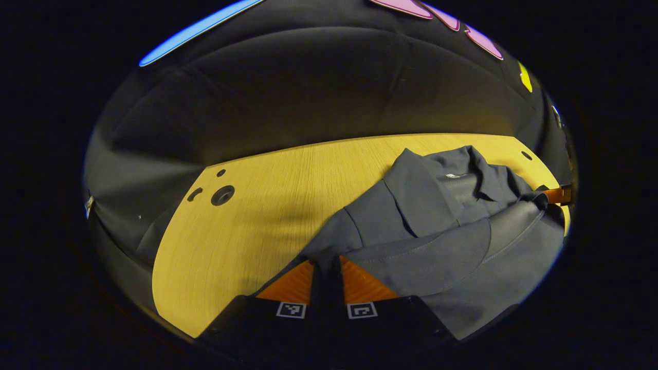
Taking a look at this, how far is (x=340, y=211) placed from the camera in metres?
0.191

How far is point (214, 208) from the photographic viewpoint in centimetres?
22.9

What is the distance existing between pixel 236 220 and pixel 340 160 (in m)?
0.198

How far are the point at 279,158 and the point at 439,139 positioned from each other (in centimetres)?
35.6

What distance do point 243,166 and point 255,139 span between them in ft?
0.230

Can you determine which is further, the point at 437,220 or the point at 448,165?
the point at 448,165

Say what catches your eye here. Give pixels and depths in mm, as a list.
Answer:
- wooden table [247,231]: 190 mm
- grey garment [437,226]: 156 mm

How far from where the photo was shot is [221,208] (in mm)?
228

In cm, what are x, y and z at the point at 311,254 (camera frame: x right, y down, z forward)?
(-1.7, 7.5, 15.2)

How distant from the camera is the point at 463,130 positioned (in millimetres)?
298

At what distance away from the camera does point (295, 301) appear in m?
0.072

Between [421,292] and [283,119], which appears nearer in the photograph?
[421,292]

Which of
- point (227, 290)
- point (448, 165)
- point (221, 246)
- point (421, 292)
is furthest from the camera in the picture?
point (448, 165)

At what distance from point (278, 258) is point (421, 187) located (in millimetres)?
203

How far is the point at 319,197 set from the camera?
22.2 centimetres

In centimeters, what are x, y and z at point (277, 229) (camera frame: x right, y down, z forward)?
(-6.2, 5.8, 19.0)

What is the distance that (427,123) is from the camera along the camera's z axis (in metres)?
0.291

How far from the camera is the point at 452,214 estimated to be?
0.524ft
